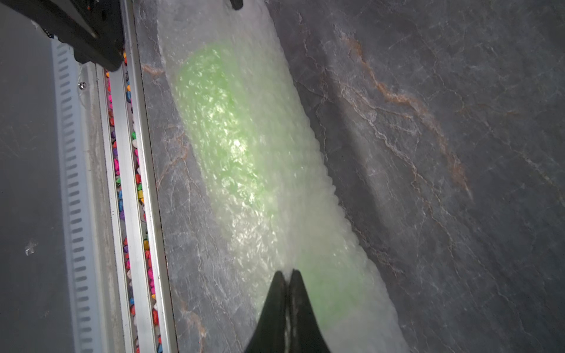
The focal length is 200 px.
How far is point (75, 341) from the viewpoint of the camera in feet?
0.772

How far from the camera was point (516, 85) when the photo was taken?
0.542 ft

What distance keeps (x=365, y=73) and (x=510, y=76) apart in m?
0.116

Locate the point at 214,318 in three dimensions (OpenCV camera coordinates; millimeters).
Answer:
(-71, 139, 202)

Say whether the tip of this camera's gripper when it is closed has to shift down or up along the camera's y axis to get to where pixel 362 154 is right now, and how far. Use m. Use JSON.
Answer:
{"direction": "up", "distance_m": 0.066}

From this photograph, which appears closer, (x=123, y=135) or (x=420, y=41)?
(x=420, y=41)

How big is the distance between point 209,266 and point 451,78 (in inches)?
11.22

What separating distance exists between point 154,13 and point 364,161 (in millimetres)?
304

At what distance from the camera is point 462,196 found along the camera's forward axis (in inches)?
6.57

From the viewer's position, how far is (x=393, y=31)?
18.9 centimetres

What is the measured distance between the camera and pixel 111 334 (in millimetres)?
228

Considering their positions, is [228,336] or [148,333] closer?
[228,336]

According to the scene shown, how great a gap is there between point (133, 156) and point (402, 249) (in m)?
0.311

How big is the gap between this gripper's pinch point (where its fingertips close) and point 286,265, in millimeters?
22

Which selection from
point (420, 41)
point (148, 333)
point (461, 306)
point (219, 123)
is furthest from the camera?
point (148, 333)

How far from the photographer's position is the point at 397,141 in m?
0.180

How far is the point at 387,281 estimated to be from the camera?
0.173m

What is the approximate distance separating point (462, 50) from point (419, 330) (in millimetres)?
229

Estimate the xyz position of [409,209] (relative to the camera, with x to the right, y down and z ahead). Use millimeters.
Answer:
(110, 31, 174)

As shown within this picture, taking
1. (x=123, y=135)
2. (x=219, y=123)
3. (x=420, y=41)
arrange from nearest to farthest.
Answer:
1. (x=219, y=123)
2. (x=420, y=41)
3. (x=123, y=135)

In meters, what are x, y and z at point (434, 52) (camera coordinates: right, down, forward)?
(0.137, -0.101, 0.180)

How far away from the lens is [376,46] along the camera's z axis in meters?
0.191

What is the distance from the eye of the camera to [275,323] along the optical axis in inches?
2.52

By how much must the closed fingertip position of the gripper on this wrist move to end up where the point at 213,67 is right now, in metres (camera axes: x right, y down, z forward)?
(-0.043, -0.109, 0.025)

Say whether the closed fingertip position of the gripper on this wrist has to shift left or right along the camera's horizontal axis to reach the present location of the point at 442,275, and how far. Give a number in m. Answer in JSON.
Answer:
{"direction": "right", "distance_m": 0.132}

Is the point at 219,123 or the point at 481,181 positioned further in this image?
the point at 481,181

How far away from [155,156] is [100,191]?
0.295 feet
